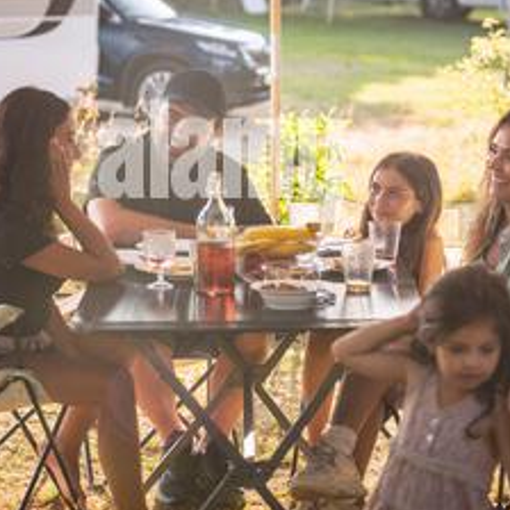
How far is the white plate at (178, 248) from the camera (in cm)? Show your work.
Edges: (136, 245), (194, 247)
Real size ≈ 16.1 cm
Size in the image = √((194 − 136)² + (247 − 245)²) = 58 px
Focal length ≈ 1570 px
Depth = focal length × real size ÷ size in the image = 1570 × 16.1 ÷ 58 = 435.8 cm
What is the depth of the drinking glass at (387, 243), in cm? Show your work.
Edges: (389, 223), (389, 264)
Real size ≈ 10.4 cm
Size in the image = 264 − 223 = 41 px
Depth = focal length × real size ÷ size in the image = 1570 × 10.4 ÷ 41 = 398.2 cm
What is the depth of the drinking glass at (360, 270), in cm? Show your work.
Edges: (358, 239), (358, 294)
Real size ≈ 13.3 cm
Size in the image = 294 − 239 = 55 px
Depth = focal length × real size ÷ size in the image = 1570 × 13.3 ÷ 55 = 379.7 cm
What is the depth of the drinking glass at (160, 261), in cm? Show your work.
Edges: (162, 229), (156, 290)
Real size ≈ 14.7 cm
Size in the image = √((162 − 156)² + (290 − 229)²) = 61 px
Depth = focal length × real size ÷ size in the image = 1570 × 14.7 ÷ 61 = 378.3 cm
